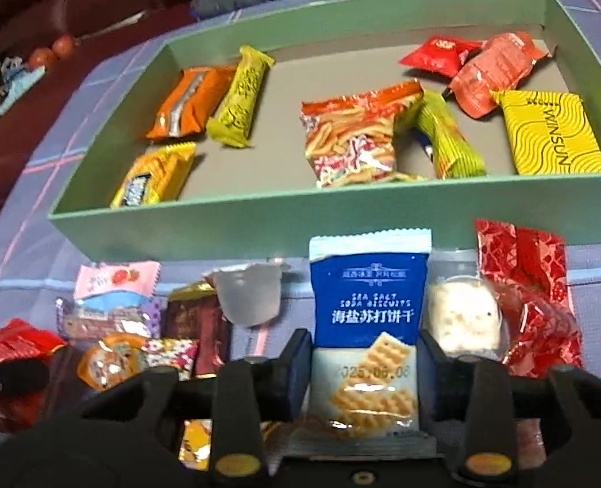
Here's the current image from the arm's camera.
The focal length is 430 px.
<question>In this picture, how far from the camera is pixel (509,161)?
(a) 18.5 in (b) 9.8 in (c) 35.2 in</question>
<answer>b</answer>
<question>I'm wondering how far pixel (569,291) is from pixel (265,218).
(a) 10.9 in (b) 17.9 in (c) 6.6 in (d) 29.4 in</question>
<answer>c</answer>
<question>How far off is pixel (345,446) from whoever took this picture?
(a) 1.2 in (b) 2.5 in (c) 5.0 in</question>
<answer>c</answer>
<question>Is pixel (122,15) more remote from the camera than pixel (181,184)?
(a) Yes (b) No</question>
<answer>a</answer>
